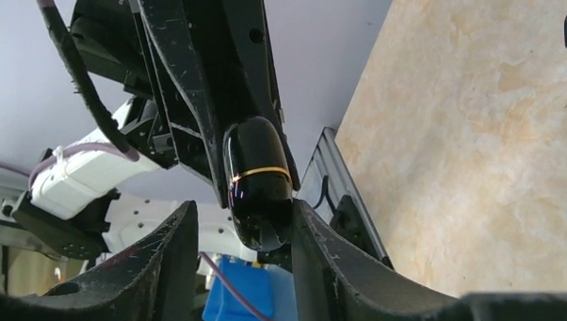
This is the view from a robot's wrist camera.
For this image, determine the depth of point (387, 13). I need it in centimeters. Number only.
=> 71.8
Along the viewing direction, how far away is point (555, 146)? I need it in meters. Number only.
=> 0.319
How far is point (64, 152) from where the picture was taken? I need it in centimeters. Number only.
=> 42.8
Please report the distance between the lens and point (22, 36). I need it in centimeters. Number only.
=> 66.0
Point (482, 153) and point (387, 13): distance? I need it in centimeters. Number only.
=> 41.2
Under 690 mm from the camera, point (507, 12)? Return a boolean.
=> true
